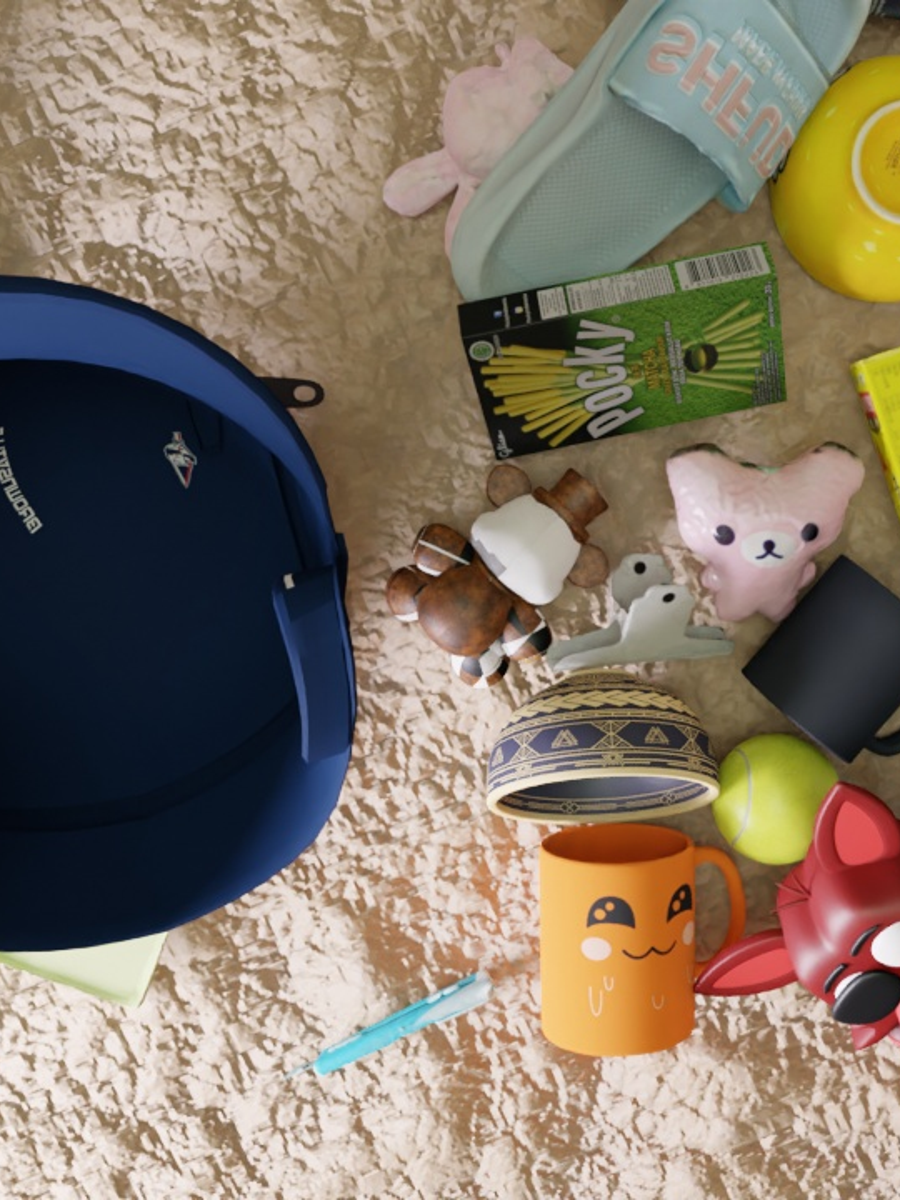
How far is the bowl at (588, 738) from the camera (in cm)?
74.8
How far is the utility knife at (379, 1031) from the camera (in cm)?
80.0
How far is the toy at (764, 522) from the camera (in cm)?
76.0
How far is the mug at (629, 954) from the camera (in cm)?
77.6
